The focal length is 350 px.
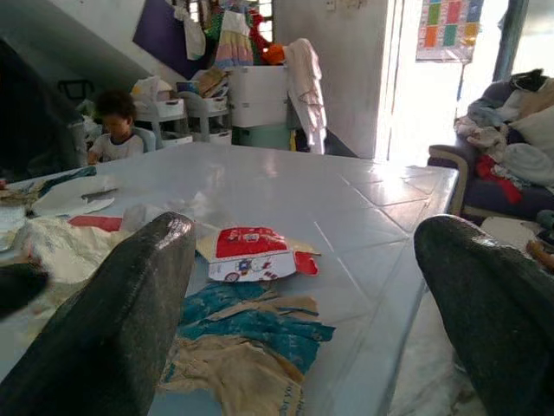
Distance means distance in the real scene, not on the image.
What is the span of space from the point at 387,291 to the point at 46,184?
1.819 feet

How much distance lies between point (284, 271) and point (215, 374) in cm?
13.6

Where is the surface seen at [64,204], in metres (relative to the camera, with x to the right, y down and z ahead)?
(-0.358, 0.003, 0.586)

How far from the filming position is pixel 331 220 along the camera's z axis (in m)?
0.54

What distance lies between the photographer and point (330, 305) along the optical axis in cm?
34.0

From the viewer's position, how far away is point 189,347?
0.813 feet

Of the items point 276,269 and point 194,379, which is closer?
point 194,379

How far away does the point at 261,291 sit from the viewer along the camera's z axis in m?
0.34

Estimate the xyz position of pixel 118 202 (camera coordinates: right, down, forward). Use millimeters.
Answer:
(-279, -1, 612)

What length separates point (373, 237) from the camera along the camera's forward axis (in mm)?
478

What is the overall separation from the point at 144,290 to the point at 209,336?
8.30 inches

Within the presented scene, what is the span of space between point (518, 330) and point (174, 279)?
0.07 metres

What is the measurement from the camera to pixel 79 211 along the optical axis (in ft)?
1.85

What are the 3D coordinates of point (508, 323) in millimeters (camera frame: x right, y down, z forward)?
(43, 23, 65)

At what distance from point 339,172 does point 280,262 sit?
1.531ft

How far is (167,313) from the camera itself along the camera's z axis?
0.260 ft

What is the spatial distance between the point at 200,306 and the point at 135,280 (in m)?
0.26

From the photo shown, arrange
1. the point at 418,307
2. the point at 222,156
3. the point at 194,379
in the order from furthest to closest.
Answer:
1. the point at 222,156
2. the point at 418,307
3. the point at 194,379

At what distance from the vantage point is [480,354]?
7.3 centimetres

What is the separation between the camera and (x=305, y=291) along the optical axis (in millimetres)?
359

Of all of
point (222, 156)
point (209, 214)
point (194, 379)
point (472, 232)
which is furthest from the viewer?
point (222, 156)

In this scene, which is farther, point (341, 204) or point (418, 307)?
point (341, 204)

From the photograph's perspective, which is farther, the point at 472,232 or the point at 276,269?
the point at 276,269
